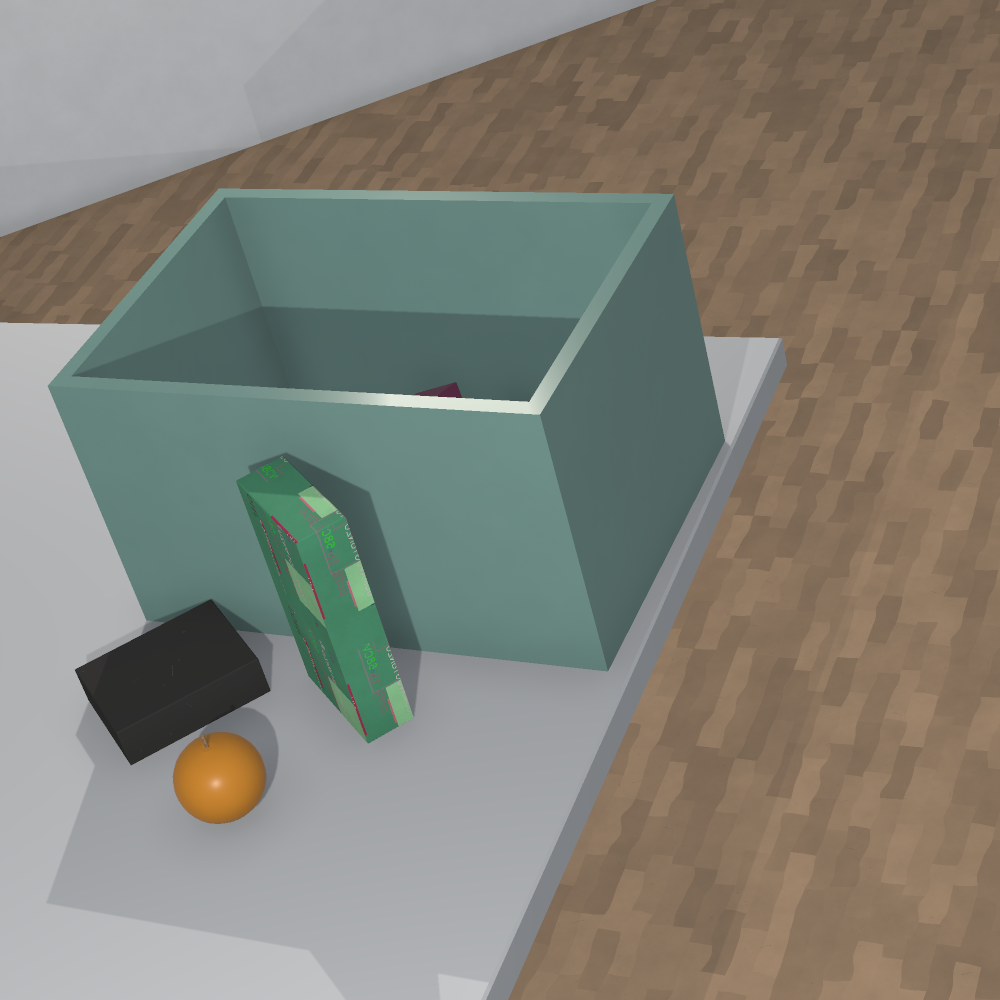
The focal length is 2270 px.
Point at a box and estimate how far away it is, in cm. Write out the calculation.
Position in the image: (326, 597)
Edges: (276, 459), (378, 736)
Size in the image = sqrt((378 - 276)**2 + (736 - 459)**2) = 295 px
Actual size ~ 20.2 cm
Depth = focal length * actual size / size in the image = 2270 * 20.2 / 295 = 155.4 cm
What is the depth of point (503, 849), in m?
1.443
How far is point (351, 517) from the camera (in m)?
1.554
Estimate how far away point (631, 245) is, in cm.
156.0
